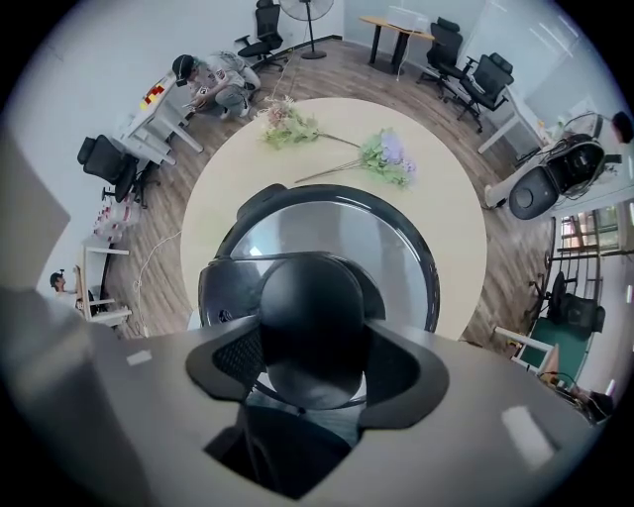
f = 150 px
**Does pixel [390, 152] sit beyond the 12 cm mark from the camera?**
yes

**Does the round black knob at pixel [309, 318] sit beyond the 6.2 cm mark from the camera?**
yes

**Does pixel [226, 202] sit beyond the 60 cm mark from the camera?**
no

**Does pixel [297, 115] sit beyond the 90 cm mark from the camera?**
no

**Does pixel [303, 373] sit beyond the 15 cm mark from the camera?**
no

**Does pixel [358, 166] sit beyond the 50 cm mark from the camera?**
no

